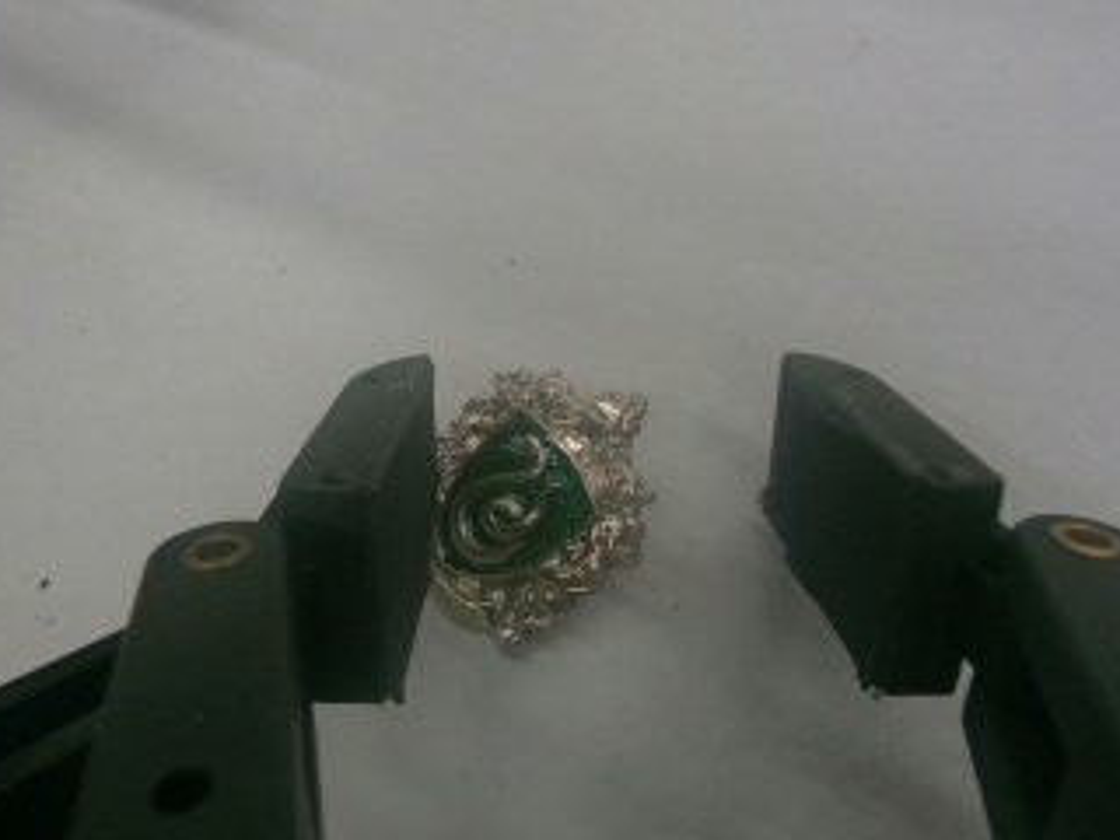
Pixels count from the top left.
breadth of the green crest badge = 0.027 m
